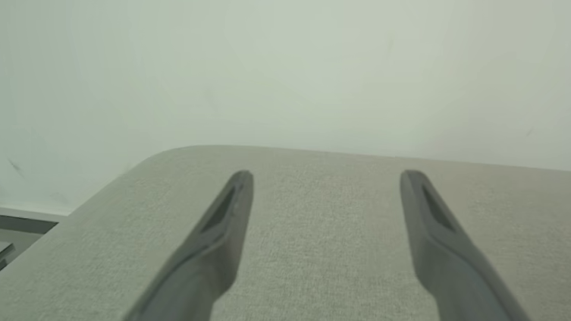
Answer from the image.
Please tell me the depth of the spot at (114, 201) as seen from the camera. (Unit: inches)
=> approximately 16.6 inches
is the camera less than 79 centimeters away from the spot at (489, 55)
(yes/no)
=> yes
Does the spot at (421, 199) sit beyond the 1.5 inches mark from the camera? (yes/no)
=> yes
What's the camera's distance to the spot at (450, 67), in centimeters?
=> approximately 59.3 centimeters
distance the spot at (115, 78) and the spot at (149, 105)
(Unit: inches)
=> approximately 3.0 inches
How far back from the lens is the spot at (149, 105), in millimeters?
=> approximately 724 millimeters
